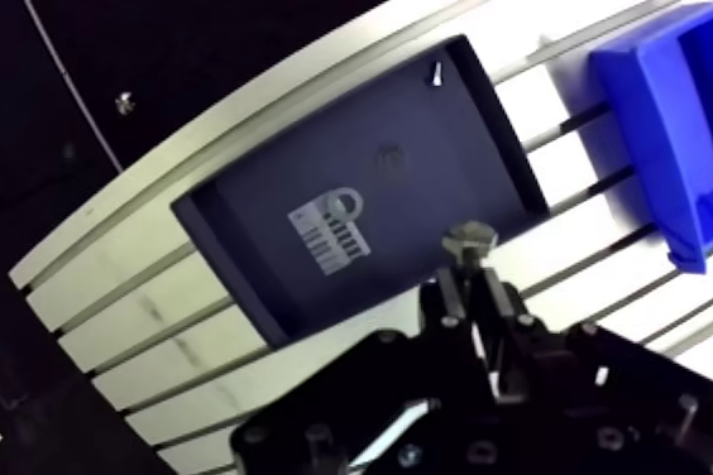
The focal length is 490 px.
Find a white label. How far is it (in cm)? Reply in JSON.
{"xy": [331, 228], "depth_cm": 31.9}
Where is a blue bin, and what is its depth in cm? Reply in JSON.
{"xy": [637, 113], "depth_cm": 25.1}
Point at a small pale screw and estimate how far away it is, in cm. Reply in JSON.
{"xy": [438, 72], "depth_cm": 27.8}
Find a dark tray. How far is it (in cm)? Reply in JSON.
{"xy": [391, 138], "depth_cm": 29.7}
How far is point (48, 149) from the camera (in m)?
1.232
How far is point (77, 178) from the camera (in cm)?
126.9
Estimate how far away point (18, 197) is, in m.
1.251
